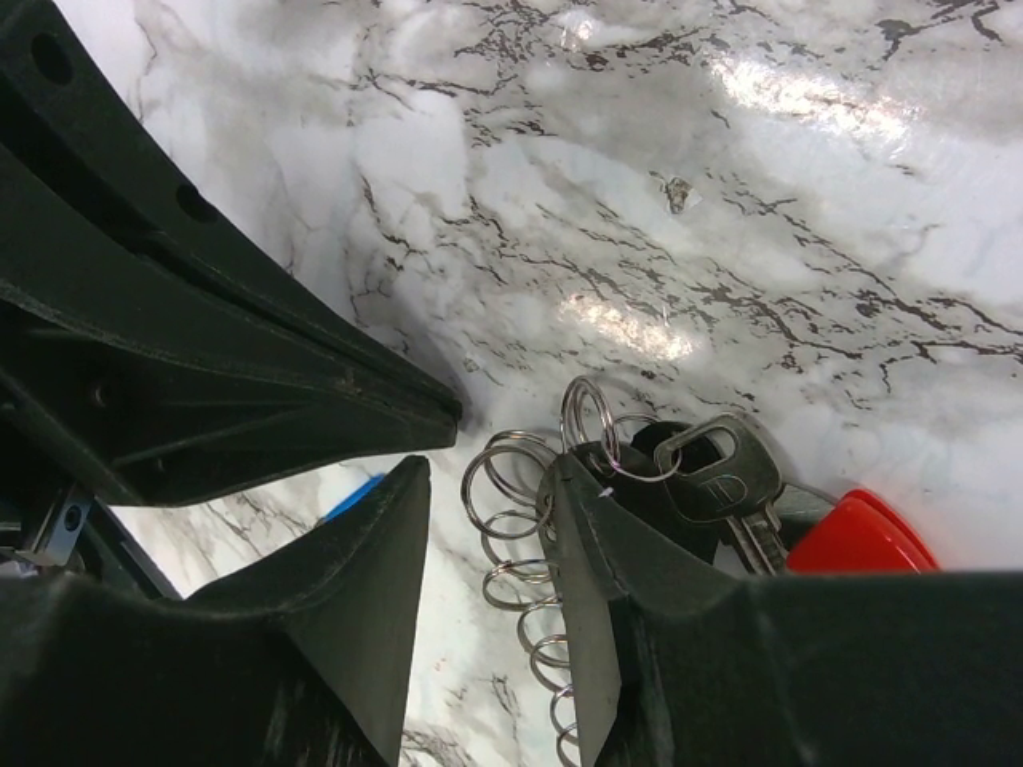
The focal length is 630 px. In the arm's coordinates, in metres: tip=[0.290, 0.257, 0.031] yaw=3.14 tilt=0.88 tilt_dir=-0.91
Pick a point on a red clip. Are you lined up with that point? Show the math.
Red clip: pixel (860, 539)
Spot straight below the gripper: (528, 452)
Error right in the picture ≈ 0.078 m
Error up in the picture ≈ -0.001 m
Picture right, in the arm's axes = (cos(yaw), sin(yaw)) = (cos(3.14), sin(3.14)) = (-1.000, 0.002)
Picture up, in the arm's axes = (-sin(yaw), cos(yaw)) = (-0.002, -1.000)
Move = error right × picture right + error up × picture up = 0.078 × (-1.000, 0.002) + (-0.001) × (-0.002, -1.000) = (-0.078, 0.001) m
Target = tip + move = (0.290, 0.257) + (-0.078, 0.001) = (0.212, 0.258) m
Length of the move = √((-0.078)² + 0.001²) = 0.078 m
Lined up (within 0.02 m)? 0.078 ≥ 0.02, so no
